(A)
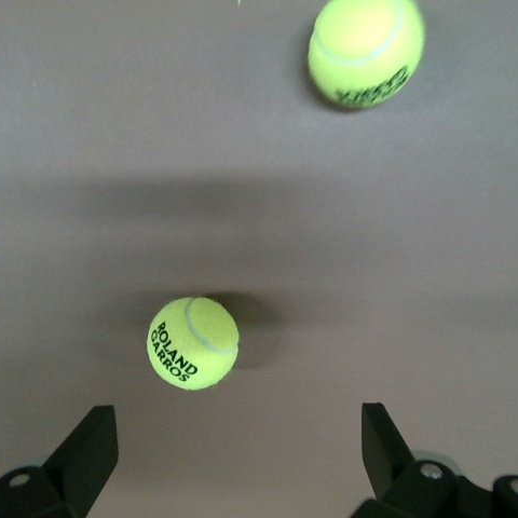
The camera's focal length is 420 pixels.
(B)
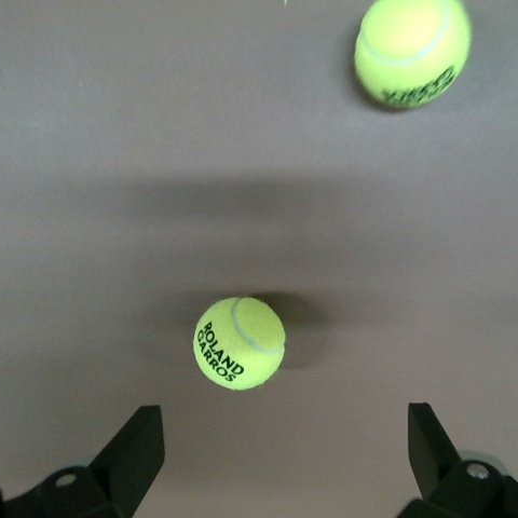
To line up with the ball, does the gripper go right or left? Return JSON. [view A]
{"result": "right"}

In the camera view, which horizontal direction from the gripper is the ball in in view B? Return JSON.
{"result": "right"}

